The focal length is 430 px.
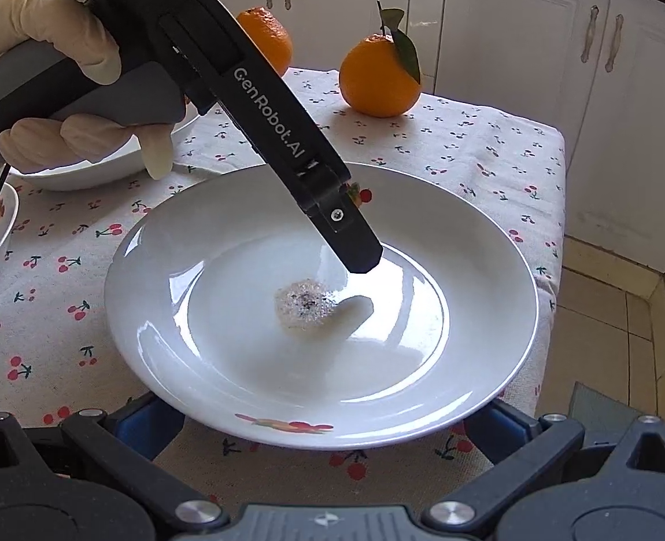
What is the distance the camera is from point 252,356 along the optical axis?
15.8 centimetres

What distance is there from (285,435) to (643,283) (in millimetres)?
1266

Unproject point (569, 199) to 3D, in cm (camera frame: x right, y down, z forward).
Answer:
(62.0, -18.9, 99.8)

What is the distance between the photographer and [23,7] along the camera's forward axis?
0.112 m

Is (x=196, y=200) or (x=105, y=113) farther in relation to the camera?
(x=196, y=200)

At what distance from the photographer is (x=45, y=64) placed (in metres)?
0.131

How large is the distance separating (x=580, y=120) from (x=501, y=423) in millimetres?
1026

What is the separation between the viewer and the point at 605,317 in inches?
37.85

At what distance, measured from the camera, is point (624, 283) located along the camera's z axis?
102.7cm

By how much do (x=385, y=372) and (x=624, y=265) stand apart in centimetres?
116.4

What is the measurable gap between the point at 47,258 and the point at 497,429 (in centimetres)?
25.3

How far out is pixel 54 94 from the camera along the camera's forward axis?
140mm

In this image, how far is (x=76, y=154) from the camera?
0.528 feet

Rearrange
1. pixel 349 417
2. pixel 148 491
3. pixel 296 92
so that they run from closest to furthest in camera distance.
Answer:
1. pixel 148 491
2. pixel 349 417
3. pixel 296 92

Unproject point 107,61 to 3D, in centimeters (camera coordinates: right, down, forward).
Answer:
(-8.3, -7.9, 13.0)

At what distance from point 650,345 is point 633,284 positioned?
20.1 cm

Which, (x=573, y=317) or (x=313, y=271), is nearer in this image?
(x=313, y=271)

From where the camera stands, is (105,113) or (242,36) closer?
(242,36)

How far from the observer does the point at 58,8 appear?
0.383ft

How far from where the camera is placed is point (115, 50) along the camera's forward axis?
131mm

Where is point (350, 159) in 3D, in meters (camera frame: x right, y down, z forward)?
(0.014, -0.086, 0.326)

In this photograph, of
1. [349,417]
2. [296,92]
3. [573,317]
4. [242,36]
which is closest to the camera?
[242,36]

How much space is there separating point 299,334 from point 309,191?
0.058 metres
